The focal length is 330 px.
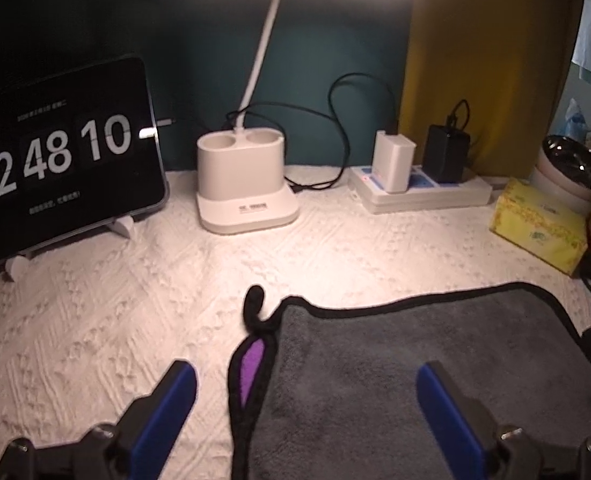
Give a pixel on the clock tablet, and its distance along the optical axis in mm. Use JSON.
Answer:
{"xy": [57, 159], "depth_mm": 271}

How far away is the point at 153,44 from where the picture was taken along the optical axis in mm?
303

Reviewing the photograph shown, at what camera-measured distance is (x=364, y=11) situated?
29.6 cm

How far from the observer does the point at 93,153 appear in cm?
29.0

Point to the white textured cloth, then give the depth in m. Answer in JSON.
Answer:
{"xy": [92, 320], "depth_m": 0.220}

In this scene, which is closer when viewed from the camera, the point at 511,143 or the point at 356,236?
the point at 356,236

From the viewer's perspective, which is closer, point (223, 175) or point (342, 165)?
point (223, 175)

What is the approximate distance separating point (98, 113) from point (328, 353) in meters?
0.32

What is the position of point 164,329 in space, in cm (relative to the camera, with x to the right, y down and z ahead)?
(-9.6, 6.3, 22.0)

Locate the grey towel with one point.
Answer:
[414, 416]

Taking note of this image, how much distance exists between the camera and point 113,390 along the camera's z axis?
0.17 meters

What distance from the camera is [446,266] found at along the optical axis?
0.29 meters

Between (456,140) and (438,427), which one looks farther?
(456,140)

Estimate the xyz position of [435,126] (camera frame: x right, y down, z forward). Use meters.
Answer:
(0.168, -0.143, 0.362)

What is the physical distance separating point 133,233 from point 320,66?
268mm

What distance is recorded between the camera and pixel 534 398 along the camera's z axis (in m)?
0.17

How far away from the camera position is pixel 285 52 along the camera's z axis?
0.32m

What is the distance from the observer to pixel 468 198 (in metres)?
0.39

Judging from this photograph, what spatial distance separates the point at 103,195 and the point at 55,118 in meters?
0.11

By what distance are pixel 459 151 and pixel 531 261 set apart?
0.509 ft
